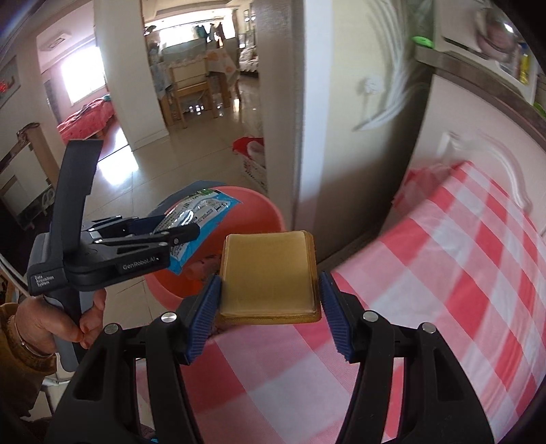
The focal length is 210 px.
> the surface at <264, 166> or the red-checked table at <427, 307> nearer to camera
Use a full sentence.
Out of the surface at <264, 166> and the red-checked table at <427, 307>, closest to the camera is the red-checked table at <427, 307>.
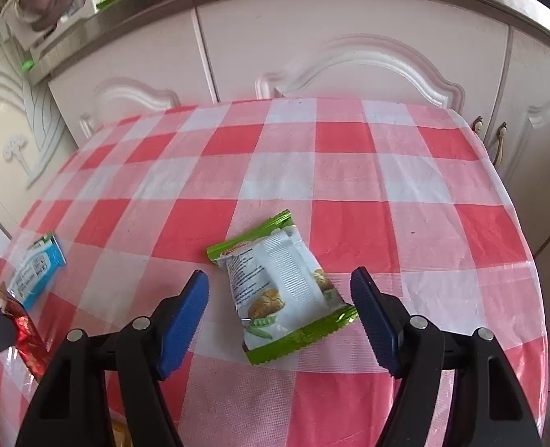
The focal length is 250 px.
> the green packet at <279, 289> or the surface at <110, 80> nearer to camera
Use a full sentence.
Out of the green packet at <279, 289> and the surface at <110, 80>, closest to the camera is the green packet at <279, 289>.
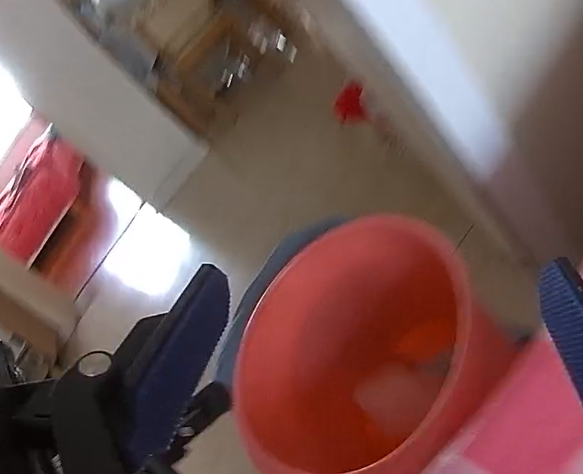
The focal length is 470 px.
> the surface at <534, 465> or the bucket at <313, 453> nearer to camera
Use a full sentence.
Out of the surface at <534, 465> and the bucket at <313, 453>, closest to the camera is the surface at <534, 465>.
